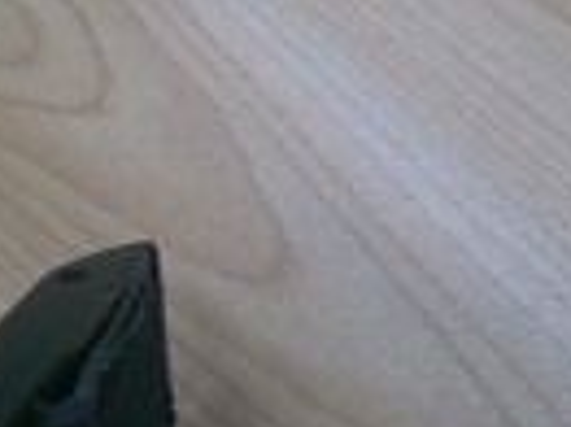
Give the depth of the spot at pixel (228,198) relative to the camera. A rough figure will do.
around 12 cm
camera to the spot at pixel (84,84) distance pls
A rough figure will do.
around 14 cm
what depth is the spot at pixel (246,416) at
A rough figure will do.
around 11 cm
